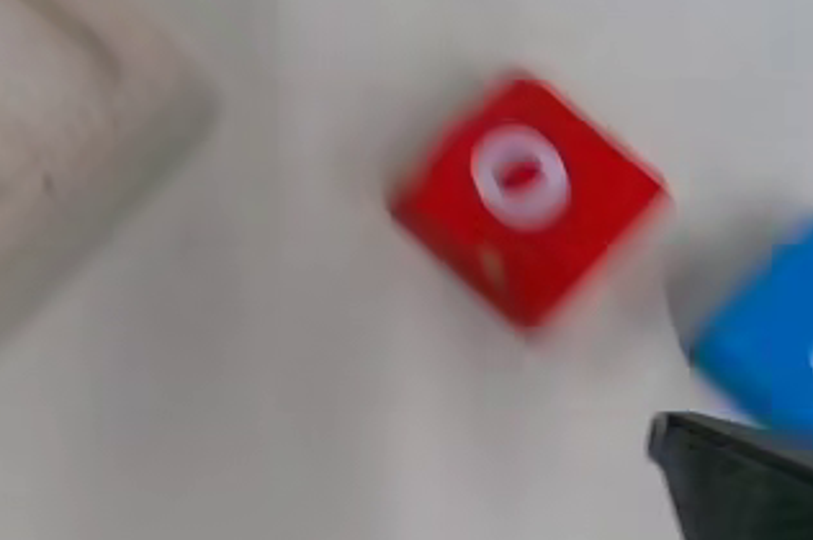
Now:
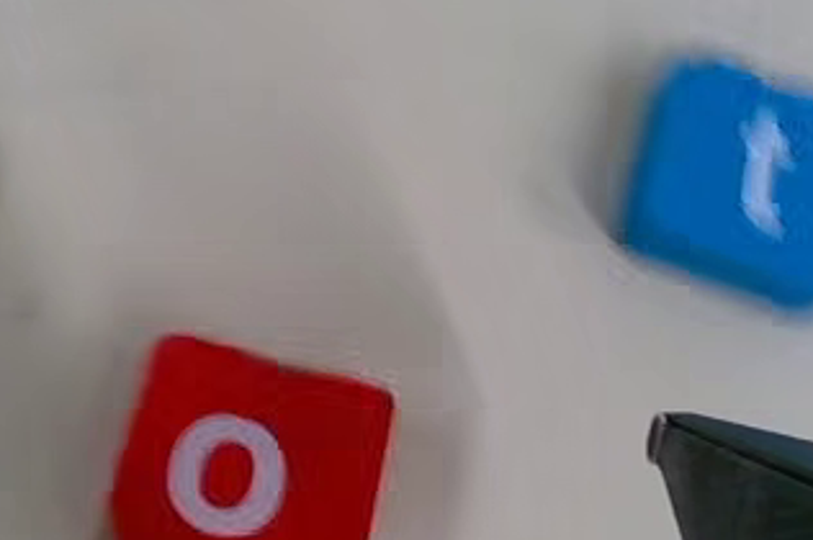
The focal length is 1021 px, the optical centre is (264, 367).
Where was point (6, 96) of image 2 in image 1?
[231, 77]
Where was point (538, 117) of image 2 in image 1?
[657, 236]
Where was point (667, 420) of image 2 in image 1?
on the gripper
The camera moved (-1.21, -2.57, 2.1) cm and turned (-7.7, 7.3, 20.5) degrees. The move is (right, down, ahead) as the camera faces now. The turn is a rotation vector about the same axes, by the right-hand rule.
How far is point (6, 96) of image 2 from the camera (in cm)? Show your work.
Match in image 1: (231, 77)
Lens distortion: small
With the camera's turn undone = (231, 77) rotated by (7.7, -7.3, -20.5) degrees = (-35, -26)
Shift in y = -26 - 96 = -122 px
Pixels from centre = -26 - 367 = -393 px
Depth = (focal length * move down - pixels from centre * move ahead) / shift = (1021 * (-2.57) - (-393) * 2.1) / (-122) = (-2623.97 - (-825.3)) / (-122) = -1798.67 / (-122) = 14.7 cm
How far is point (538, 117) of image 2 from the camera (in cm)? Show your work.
Match in image 1: (657, 236)
Lens distortion: small
With the camera's turn undone = (657, 236) rotated by (7.7, -7.3, -20.5) degrees = (433, -5)
Shift in y = -5 - 117 = -122 px
Pixels from centre = -5 - 367 = -372 px
Depth = (focal length * move down - pixels from centre * move ahead) / shift = (1021 * (-2.57) - (-372) * 2.1) / (-122) = (-2623.97 - (-781.2)) / (-122) = -1842.77 / (-122) = 15.1 cm
